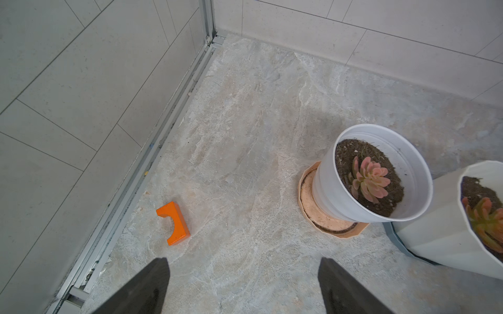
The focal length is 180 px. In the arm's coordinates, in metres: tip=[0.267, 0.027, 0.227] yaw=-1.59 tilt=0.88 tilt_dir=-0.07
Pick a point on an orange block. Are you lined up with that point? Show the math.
Orange block: pixel (181, 225)
Spot straight below the gripper: (237, 252)
Offset right in the image ≈ -0.089 m
Offset up in the image ≈ 0.036 m
Image right, in the arm's axes = (cos(yaw), sin(yaw)) = (cos(-1.59), sin(-1.59)) = (-0.019, -1.000)
Image up, in the arm's axes = (-sin(yaw), cos(yaw)) = (1.000, -0.019)
Move = offset right × image right + offset up × image up = -0.089 × (-0.019, -1.000) + 0.036 × (1.000, -0.019) = (0.038, 0.088) m
Goal = tip + move = (0.267, 0.027) + (0.038, 0.088) = (0.305, 0.115) m
Distance to move = √(0.038² + 0.088²) = 0.096 m
Lined up (within 0.02 m)? 0.096 ≥ 0.02, so no
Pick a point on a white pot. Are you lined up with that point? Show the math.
White pot: pixel (373, 174)
Spot straight below the gripper: (237, 252)
Offset right in the image ≈ 0.187 m
Offset up in the image ≈ 0.094 m
Image right, in the arm's axes = (cos(yaw), sin(yaw)) = (cos(-1.59), sin(-1.59)) = (-0.019, -1.000)
Image up, in the arm's axes = (-sin(yaw), cos(yaw)) = (1.000, -0.019)
Move = offset right × image right + offset up × image up = 0.187 × (-0.019, -1.000) + 0.094 × (1.000, -0.019) = (0.090, -0.189) m
Goal = tip + move = (0.267, 0.027) + (0.090, -0.189) = (0.357, -0.162) m
Distance to move = √(0.090² + (-0.189)²) = 0.209 m
Lined up (within 0.02 m)? 0.209 ≥ 0.02, so no
